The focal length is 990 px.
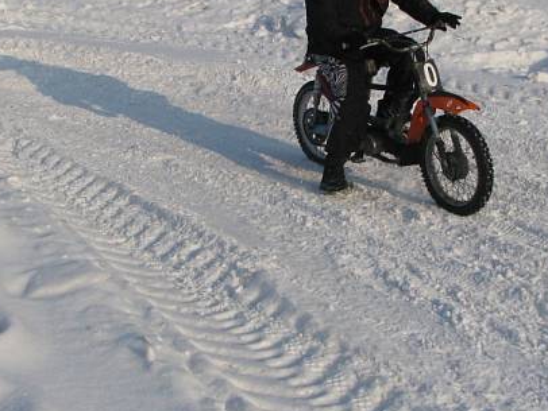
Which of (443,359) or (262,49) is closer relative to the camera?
(443,359)

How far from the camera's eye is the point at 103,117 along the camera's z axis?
8.07 m

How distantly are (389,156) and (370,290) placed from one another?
5.55ft

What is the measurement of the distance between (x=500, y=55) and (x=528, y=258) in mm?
5701

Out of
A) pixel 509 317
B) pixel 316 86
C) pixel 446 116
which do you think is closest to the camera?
pixel 509 317

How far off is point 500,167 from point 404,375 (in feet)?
10.4

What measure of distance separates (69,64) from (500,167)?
5302 millimetres

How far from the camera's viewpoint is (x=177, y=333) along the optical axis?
4041mm

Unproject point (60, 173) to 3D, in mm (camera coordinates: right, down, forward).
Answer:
(-1359, -211, 6433)

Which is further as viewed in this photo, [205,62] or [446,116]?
[205,62]

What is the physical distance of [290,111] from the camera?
8343mm

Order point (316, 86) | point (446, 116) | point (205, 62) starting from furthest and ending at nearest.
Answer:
1. point (205, 62)
2. point (316, 86)
3. point (446, 116)

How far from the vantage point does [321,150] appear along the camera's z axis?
6750 mm

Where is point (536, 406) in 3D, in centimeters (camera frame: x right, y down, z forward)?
(94, 72, 353)

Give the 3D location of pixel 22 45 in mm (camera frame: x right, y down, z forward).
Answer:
(-2758, -1769, 11003)

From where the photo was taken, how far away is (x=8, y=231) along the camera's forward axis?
5.14m

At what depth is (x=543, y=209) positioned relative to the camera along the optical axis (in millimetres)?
5715

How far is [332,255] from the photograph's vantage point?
16.5 ft

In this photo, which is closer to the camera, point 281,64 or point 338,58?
point 338,58

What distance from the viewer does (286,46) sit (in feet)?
36.8

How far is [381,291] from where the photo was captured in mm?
4552

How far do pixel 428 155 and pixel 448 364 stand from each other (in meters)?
2.12

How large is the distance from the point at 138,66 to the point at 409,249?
572cm
